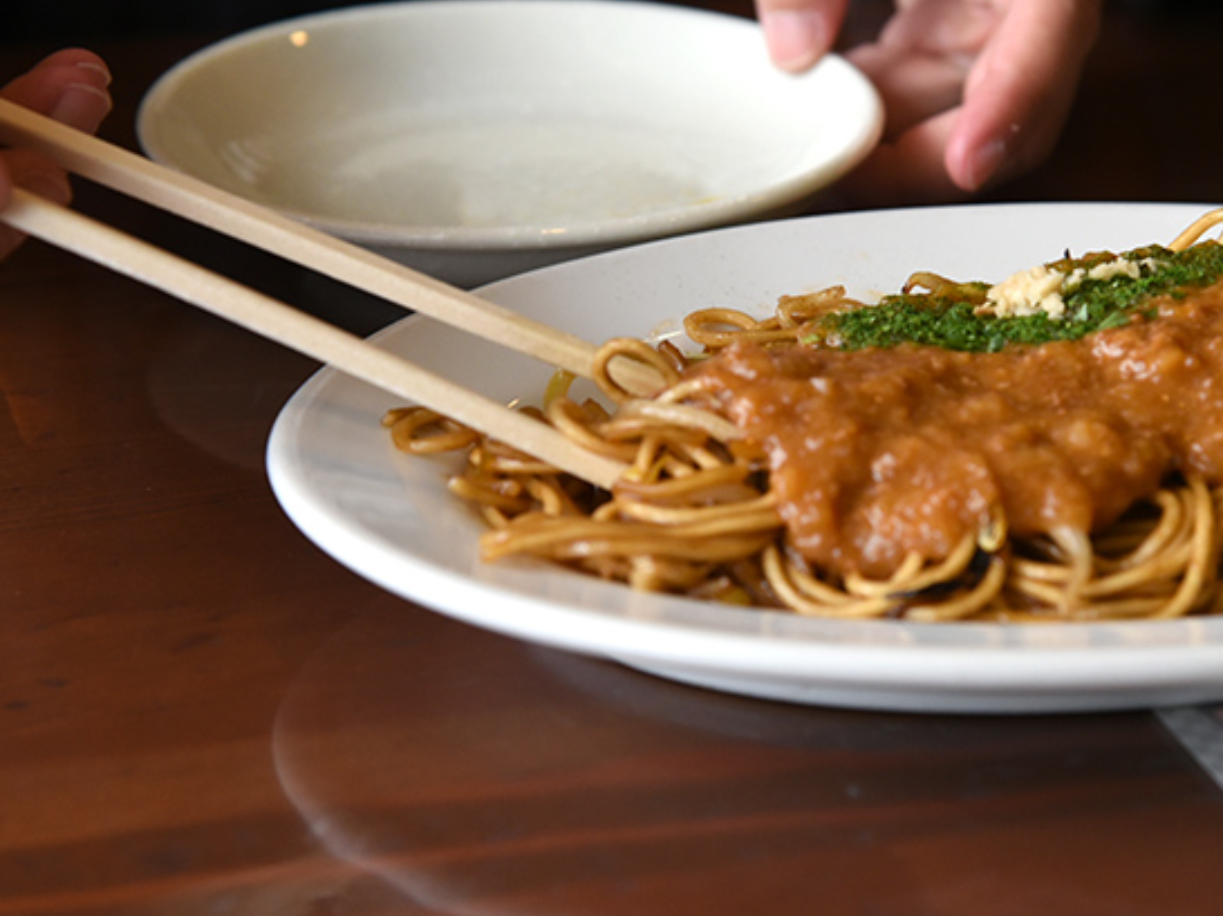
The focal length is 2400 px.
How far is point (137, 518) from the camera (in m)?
0.421
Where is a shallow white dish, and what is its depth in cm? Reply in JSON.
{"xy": [509, 124], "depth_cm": 57.6}
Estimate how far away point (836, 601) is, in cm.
37.7
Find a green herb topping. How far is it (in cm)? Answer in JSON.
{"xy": [1098, 290], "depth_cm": 42.0}
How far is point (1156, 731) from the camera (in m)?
0.363
